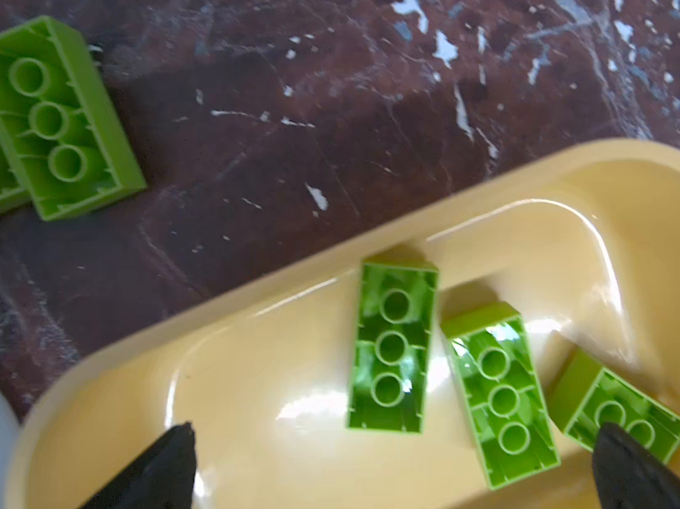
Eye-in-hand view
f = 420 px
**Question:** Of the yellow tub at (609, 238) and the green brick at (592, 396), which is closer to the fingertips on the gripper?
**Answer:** The green brick

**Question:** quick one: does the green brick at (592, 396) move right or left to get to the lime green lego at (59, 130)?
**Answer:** Left

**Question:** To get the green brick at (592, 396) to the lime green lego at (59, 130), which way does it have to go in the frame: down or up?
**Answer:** Up

